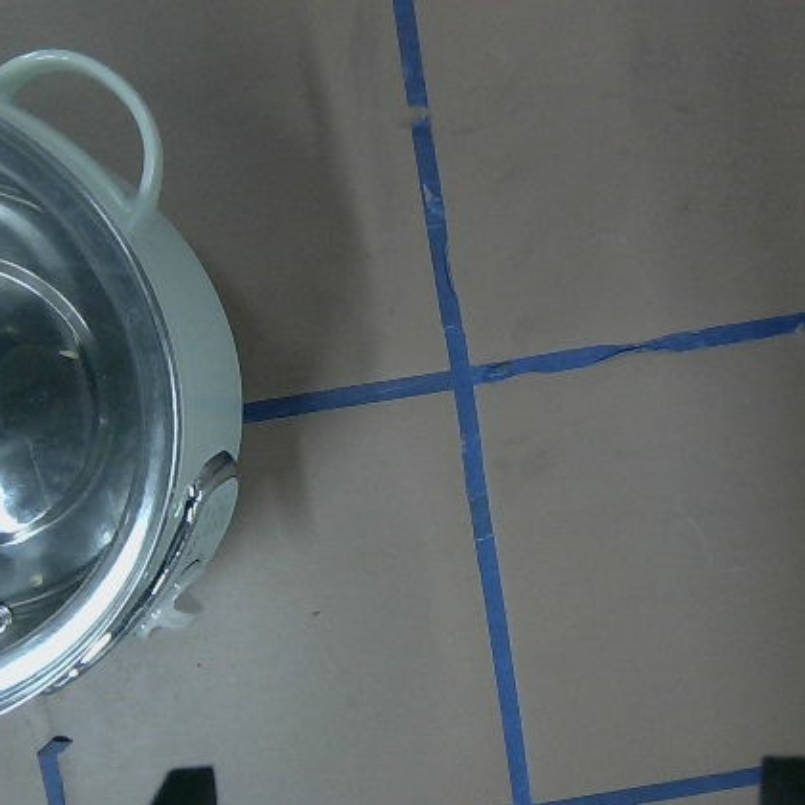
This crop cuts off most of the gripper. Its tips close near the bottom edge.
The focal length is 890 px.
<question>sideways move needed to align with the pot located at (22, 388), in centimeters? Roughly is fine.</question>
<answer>left: 19 centimeters</answer>
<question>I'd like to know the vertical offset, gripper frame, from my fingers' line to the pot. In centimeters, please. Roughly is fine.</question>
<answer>up: 7 centimeters</answer>
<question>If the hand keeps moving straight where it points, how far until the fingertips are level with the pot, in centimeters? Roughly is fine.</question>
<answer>25 centimeters</answer>
